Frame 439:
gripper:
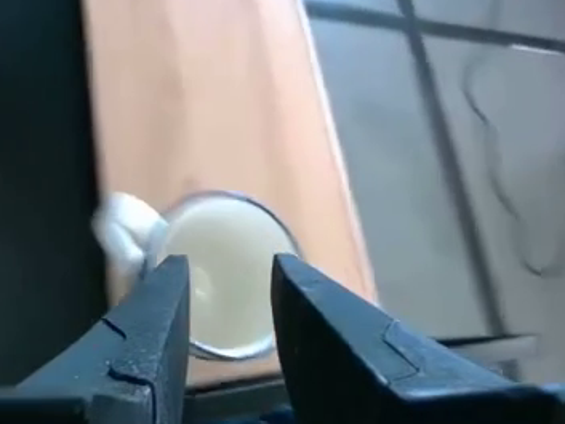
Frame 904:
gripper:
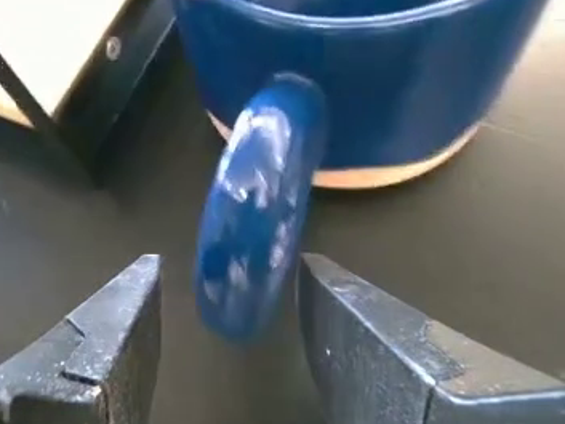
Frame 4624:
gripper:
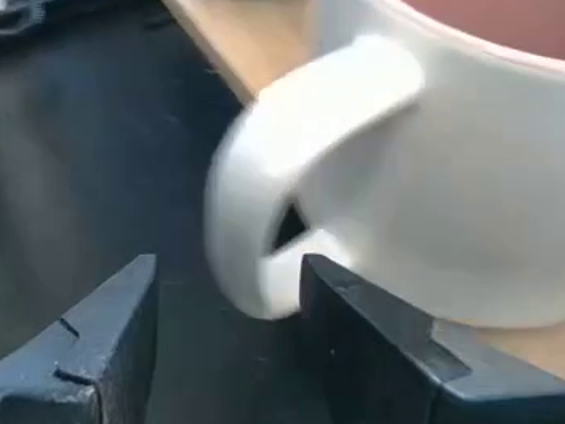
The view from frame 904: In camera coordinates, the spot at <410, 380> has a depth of 0.07 m.
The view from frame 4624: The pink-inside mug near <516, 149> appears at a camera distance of 0.09 m.
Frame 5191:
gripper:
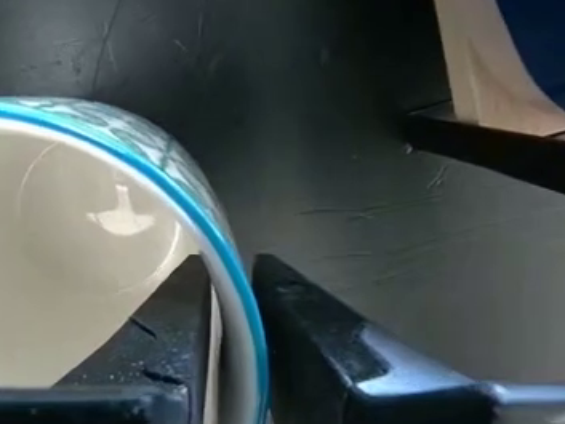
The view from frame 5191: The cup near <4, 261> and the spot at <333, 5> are 0.13 m apart.
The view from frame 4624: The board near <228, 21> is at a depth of 0.24 m.
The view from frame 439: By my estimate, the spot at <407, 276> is 1.60 m from the camera.
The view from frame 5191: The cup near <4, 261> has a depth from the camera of 0.14 m.
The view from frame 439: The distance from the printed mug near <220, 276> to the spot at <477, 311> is 1.58 m.
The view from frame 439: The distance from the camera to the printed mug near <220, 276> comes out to 0.26 m.
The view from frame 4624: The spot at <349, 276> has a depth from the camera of 0.10 m.
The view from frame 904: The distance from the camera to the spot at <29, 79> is 0.14 m.
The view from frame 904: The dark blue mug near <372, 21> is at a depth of 0.11 m.
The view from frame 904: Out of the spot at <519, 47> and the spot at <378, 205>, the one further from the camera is the spot at <378, 205>.
